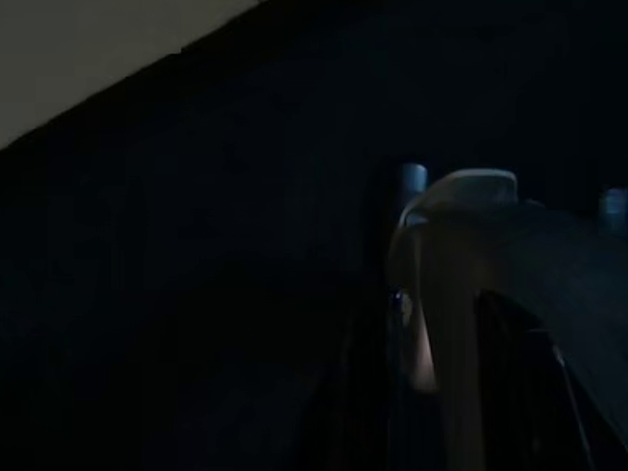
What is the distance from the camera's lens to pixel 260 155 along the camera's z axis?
615 millimetres

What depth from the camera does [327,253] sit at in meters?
0.613

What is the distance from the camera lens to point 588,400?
8.3 cm

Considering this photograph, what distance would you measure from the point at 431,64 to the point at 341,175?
0.440 ft

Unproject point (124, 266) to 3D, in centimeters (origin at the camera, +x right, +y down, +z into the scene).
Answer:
(-16.7, 2.8, 61.9)

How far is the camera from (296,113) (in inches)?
24.22

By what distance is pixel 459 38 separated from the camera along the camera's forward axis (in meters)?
0.610

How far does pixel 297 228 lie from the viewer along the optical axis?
612 millimetres

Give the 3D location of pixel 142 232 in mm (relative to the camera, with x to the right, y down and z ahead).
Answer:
(-151, -3, 616)

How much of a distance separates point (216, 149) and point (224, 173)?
2.4cm

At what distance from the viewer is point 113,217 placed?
0.617 meters

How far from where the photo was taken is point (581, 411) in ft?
0.263

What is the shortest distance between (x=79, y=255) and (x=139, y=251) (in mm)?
53

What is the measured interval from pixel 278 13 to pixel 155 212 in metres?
0.210

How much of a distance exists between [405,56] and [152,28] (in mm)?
228

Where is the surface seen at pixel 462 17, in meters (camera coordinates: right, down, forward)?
(0.139, -0.205, 0.609)

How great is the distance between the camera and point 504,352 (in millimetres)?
87
